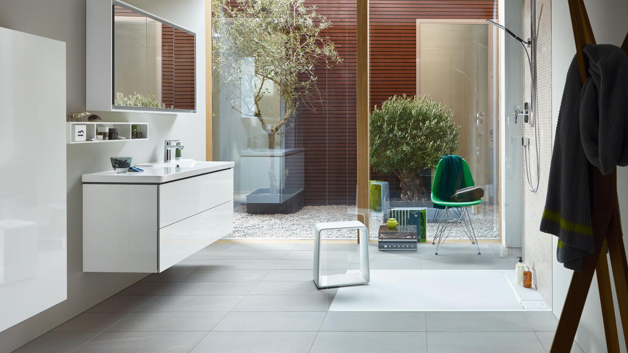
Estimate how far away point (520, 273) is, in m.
3.260
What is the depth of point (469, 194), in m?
3.246
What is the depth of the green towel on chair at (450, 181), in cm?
323.2
